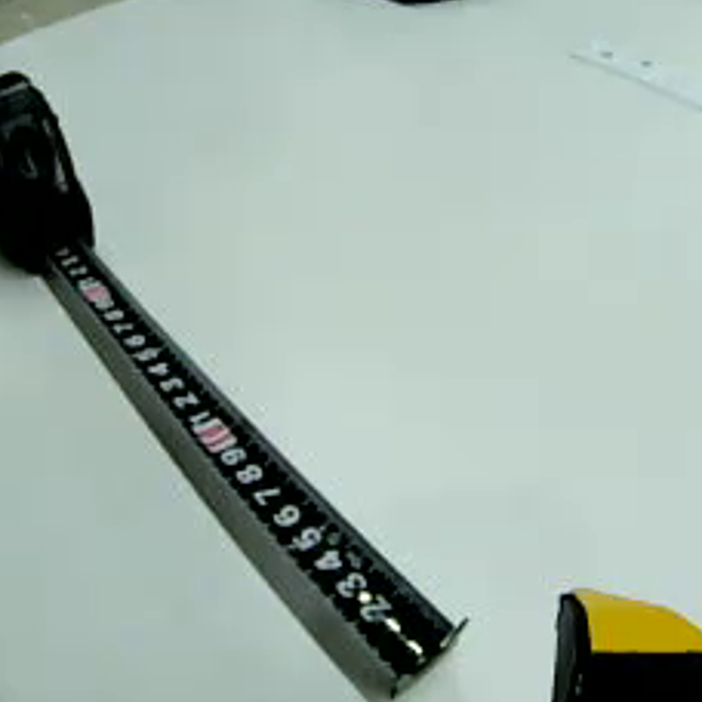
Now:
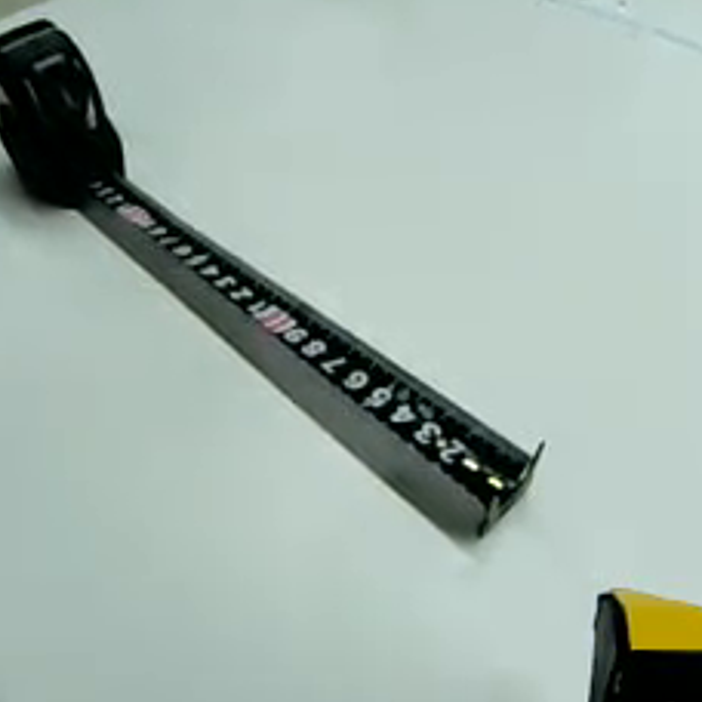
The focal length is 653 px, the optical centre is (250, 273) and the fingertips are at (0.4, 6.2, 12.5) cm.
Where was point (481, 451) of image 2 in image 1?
[405, 612]
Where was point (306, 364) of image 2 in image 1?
[237, 493]
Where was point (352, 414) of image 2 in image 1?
[277, 554]
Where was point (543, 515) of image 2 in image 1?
[461, 683]
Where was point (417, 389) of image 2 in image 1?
[348, 534]
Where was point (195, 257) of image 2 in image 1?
[146, 350]
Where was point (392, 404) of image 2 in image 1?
[320, 548]
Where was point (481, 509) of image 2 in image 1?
[393, 677]
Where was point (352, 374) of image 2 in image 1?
[284, 508]
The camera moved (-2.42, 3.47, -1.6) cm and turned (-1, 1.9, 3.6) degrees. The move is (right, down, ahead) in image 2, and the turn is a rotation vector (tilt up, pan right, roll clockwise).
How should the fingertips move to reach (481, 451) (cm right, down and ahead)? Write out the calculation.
Same point in image 1: (405, 612)
Lens distortion: too large to triangulate
Estimated depth ≈ 17.3 cm
Right of the camera ≈ 6.6 cm
Down from the camera ≈ 5.1 cm
From the fingertips = (right, down, depth) - fingertips = (6.6, 5.1, 17.3) - (0.4, 6.2, 12.5) = (6.2, -1.1, 4.8) cm
Would the fingertips close on that exact spot? no
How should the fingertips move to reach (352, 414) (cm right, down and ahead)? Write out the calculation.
Same point in image 1: (277, 554)
Lens distortion: too large to triangulate
Estimated depth ≈ 19.4 cm
Right of the camera = (x - centre x) · depth / focal length = (352 - 250) · 19.4 / 653 = 3.0 cm
Down from the camera = (y - centre y) · depth / focal length = (414 - 273) · 19.4 / 653 = 4.2 cm
From the fingertips = (right, down, depth) - fingertips = (3.0, 4.2, 19.4) - (0.4, 6.2, 12.5) = (2.6, -2.0, 6.9) cm
Would the fingertips close on that exact spot? no
